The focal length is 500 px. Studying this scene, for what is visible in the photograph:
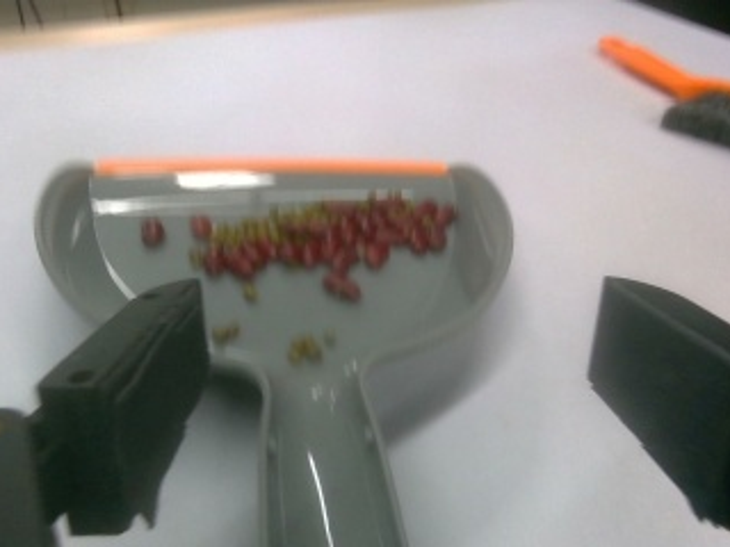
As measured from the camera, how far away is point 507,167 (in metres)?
0.28

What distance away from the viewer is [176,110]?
0.940ft

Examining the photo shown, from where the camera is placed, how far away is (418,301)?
0.19 meters

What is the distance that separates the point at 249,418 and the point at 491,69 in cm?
33.9

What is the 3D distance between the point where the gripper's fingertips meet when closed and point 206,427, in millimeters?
75

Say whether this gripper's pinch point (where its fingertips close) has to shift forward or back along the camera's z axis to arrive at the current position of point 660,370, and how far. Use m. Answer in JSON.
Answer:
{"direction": "back", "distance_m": 0.038}

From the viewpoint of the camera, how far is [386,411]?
0.16m

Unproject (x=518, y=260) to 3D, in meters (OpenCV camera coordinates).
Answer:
(0.068, -0.006, 0.222)

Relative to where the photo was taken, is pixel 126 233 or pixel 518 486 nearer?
pixel 518 486

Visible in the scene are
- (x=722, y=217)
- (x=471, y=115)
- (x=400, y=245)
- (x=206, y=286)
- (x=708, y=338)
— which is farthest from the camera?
(x=471, y=115)

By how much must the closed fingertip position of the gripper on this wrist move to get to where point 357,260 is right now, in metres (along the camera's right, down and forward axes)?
(-0.010, -0.013, 0.089)

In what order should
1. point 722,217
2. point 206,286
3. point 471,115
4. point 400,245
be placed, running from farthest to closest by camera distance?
point 471,115, point 722,217, point 400,245, point 206,286

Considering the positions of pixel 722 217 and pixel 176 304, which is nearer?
pixel 176 304

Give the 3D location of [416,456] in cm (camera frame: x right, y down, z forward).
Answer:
(1.5, 5.6, 15.0)

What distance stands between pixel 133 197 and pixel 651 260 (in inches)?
9.32

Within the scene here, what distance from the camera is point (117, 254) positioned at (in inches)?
7.56

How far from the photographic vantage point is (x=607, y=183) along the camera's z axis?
0.28 meters

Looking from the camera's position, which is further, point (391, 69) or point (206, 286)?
point (391, 69)

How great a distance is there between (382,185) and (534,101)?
179 mm

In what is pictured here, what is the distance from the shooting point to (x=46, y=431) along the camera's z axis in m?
0.06

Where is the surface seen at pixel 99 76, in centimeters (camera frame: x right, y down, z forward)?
(-16.8, -12.5, 30.6)

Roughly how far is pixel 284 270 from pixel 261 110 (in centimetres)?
14.4

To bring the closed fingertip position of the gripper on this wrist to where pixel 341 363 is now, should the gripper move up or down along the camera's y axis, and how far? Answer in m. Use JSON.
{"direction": "down", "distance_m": 0.023}

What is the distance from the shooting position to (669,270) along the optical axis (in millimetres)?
230

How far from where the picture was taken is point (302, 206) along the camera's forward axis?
22.6 centimetres

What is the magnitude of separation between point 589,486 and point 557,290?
8.5cm

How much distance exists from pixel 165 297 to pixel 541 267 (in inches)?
6.91
